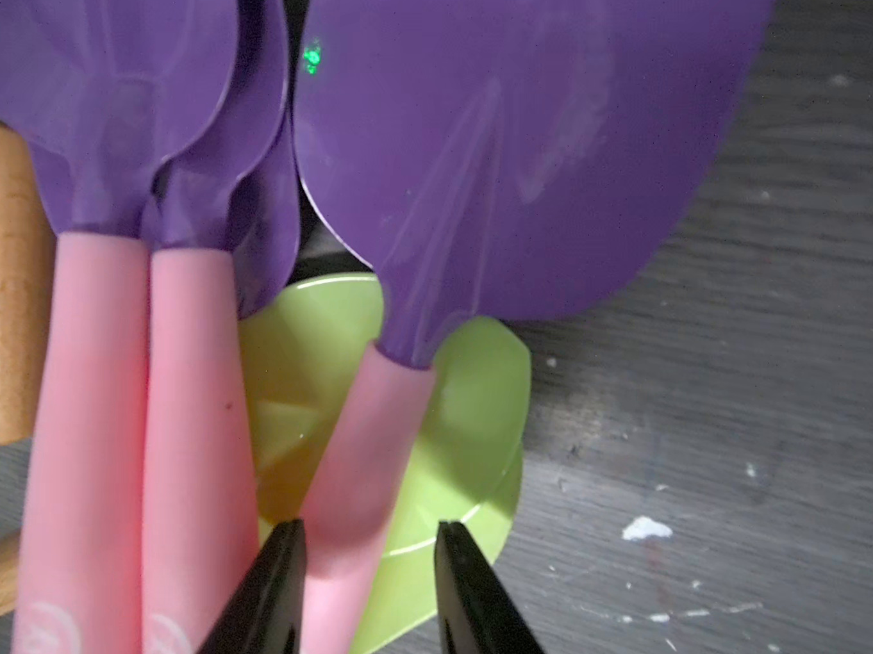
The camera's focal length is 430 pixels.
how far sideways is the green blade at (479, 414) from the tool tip Right: 0.9 in.
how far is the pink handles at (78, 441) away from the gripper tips Around 2.6 in.
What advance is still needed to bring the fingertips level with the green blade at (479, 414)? Around 0.6 in.
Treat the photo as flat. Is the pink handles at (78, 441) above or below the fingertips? Above.
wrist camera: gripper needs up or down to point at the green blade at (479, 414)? Up.
